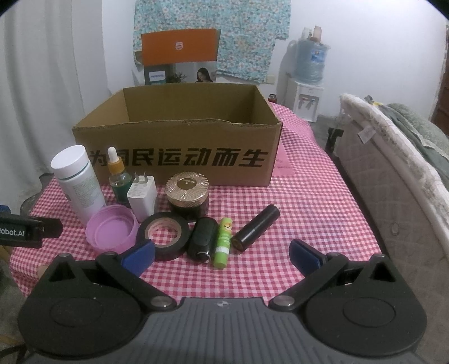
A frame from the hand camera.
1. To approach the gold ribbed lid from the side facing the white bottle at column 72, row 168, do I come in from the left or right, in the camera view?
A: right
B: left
B
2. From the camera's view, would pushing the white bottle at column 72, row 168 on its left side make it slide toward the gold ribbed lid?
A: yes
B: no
A
